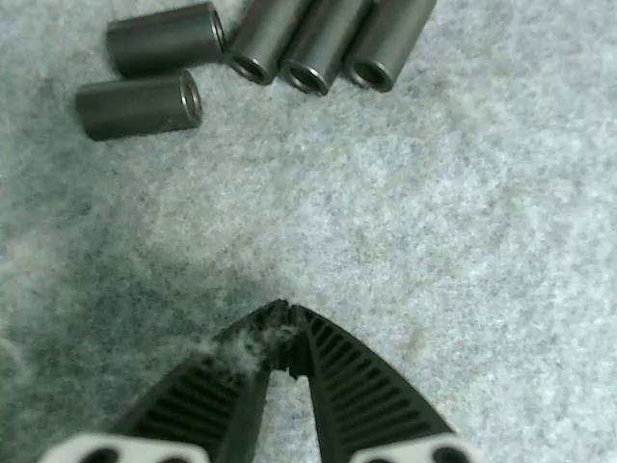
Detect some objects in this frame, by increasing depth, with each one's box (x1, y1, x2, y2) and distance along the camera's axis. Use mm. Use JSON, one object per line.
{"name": "dark metal tube", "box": [75, 70, 202, 141], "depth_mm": 126}
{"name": "dark metal tube", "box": [344, 0, 436, 92], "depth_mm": 127}
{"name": "dark metal tube", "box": [282, 0, 372, 95], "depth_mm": 128}
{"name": "dark metal tube", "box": [107, 2, 225, 77], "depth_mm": 129}
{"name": "dark metal tube", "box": [227, 0, 312, 85], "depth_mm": 131}

